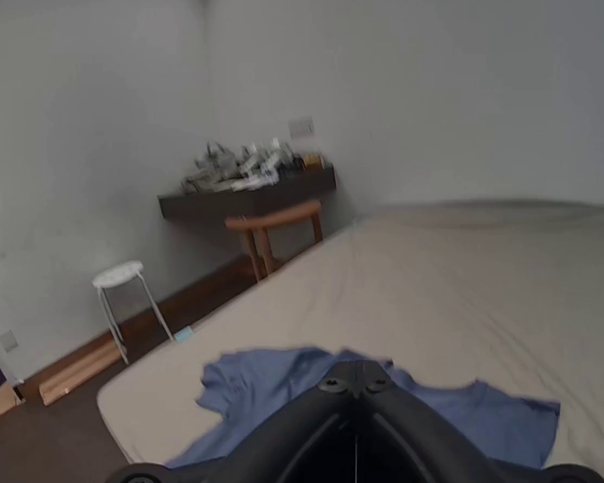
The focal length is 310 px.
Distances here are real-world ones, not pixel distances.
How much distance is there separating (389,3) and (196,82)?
140.3 cm

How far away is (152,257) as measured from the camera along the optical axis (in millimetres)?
1847

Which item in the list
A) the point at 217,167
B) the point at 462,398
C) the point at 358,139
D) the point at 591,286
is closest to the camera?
the point at 462,398

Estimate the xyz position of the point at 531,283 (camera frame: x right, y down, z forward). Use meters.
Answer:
(0.540, 0.109, 0.589)

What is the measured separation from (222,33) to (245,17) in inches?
9.66

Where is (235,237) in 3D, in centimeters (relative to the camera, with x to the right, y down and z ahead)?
(-51.5, -3.1, 236.0)

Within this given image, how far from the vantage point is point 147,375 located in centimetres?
57.9

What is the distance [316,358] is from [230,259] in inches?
74.08

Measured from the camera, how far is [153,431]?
42.8 cm

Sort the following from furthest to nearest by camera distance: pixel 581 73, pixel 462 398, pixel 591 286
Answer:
1. pixel 581 73
2. pixel 591 286
3. pixel 462 398

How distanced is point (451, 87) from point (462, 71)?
9.2cm

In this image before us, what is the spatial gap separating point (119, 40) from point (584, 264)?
2.491 meters

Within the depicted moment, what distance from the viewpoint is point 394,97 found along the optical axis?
1.353 meters

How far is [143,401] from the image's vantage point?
503mm

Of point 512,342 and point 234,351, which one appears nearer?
point 512,342

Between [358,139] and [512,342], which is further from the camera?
[358,139]

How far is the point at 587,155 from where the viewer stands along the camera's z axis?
0.888 metres

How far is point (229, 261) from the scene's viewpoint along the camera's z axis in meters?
2.325

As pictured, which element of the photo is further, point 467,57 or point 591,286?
point 467,57

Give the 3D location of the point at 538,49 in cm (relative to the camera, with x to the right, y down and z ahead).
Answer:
(97.3, -83.0, 86.3)

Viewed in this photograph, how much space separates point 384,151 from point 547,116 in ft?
2.702

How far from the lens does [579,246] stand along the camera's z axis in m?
0.666

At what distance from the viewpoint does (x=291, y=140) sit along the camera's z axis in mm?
1813
